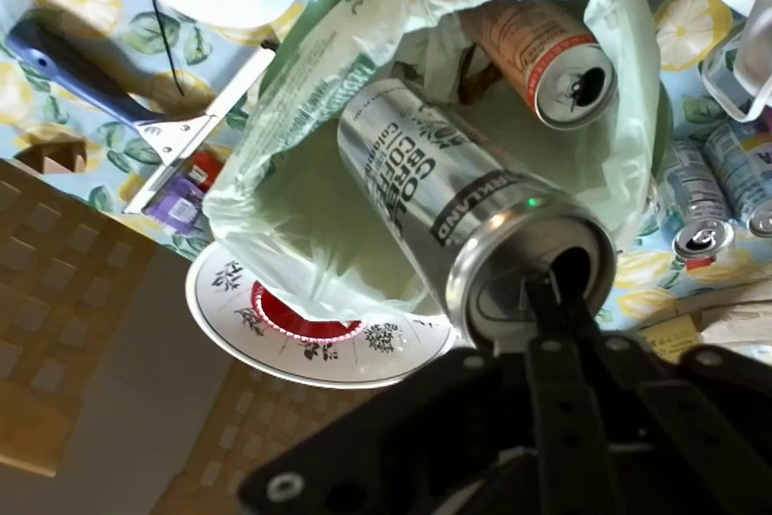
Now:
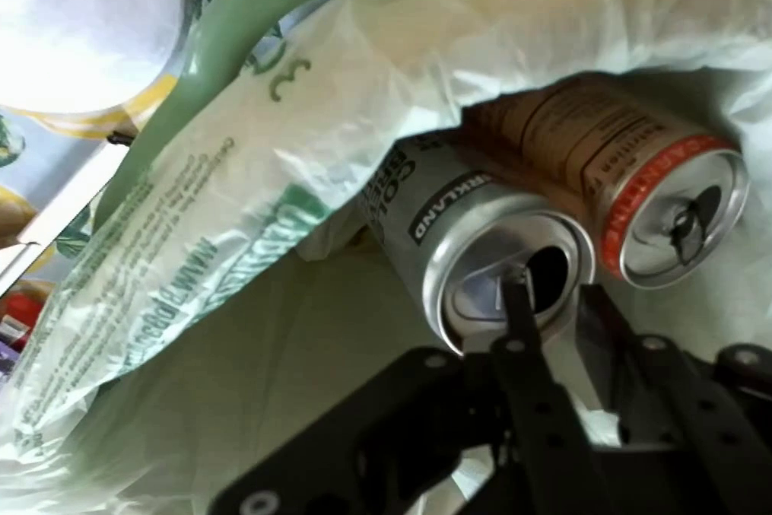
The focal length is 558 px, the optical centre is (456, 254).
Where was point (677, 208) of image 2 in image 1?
[573, 79]
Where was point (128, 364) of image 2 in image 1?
[286, 145]
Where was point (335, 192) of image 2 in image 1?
[379, 57]
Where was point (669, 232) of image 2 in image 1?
[570, 95]
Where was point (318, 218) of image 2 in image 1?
[371, 71]
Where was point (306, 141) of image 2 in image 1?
[366, 32]
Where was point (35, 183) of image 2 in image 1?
[216, 76]
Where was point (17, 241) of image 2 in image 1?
[204, 113]
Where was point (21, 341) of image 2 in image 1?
[203, 184]
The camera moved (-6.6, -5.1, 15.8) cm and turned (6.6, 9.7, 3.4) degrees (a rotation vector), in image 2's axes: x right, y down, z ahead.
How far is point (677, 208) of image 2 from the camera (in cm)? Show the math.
Match in image 1: (573, 79)
Lens distortion: small
Without the rotation = (573, 79) rotated by (-6.6, -9.7, -3.4) degrees = (467, 147)
Disparity in x = 467 - 677 = -210 px
Pixels from centre = 467 - 456 = 11 px
Depth = (focal length * move right - pixels from centre * move ahead) / disparity = (558 * (-6.6) - 11 * 15.8) / (-210) = (-3682.8 - 173.8) / (-210) = -3856.6 / (-210) = 18.4 cm
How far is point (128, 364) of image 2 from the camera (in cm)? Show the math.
Match in image 1: (286, 145)
Lens distortion: small
Without the rotation = (286, 145) rotated by (-6.6, -9.7, -3.4) degrees = (175, 219)
Disparity in y = 219 - 364 = -145 px
Pixels from centre = 219 - 254 = -35 px
Depth = (focal length * move down - pixels from centre * move ahead) / disparity = (558 * (-5.1) - (-35) * 15.8) / (-145) = (-2845.8 - (-553)) / (-145) = -2292.8 / (-145) = 15.8 cm
